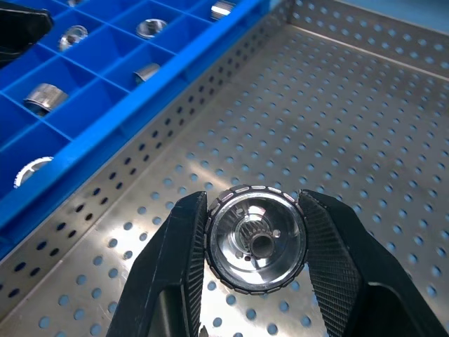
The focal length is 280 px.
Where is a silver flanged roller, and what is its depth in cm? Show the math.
Location: (255, 236)
Endpoints: (253, 293), (257, 186)
Apparent span = sqrt((257 - 253)**2 + (293 - 186)**2) = 107 px
True span ~ 3.5 cm
Distance = focal length * true span / apparent span = 280 * 3.5 / 107 = 9.2 cm
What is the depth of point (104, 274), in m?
0.20
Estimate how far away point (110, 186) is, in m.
0.22
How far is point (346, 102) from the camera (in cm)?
30.5
